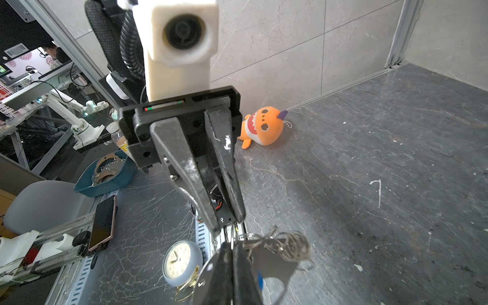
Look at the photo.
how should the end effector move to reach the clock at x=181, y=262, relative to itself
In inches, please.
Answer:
left by 4.4, down by 11.2, forward by 6.8
